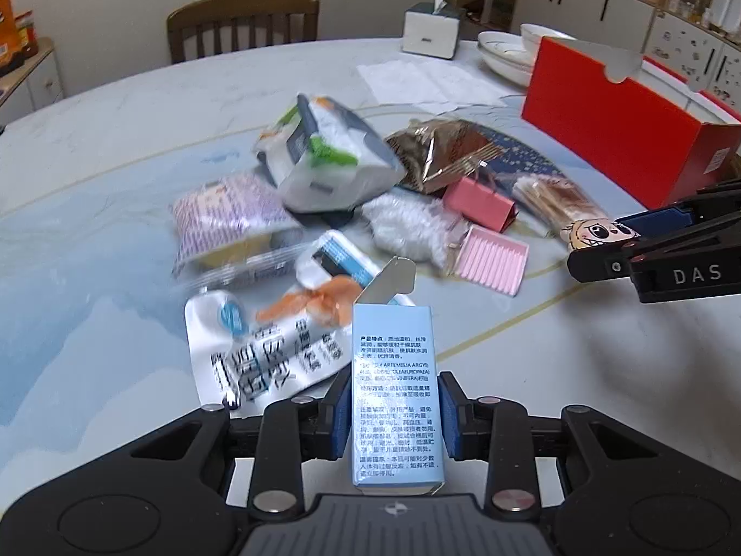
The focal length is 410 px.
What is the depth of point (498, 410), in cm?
10.0
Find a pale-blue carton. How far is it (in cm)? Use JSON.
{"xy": [393, 398], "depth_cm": 13.3}
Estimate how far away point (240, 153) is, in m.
0.331
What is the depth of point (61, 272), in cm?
21.9
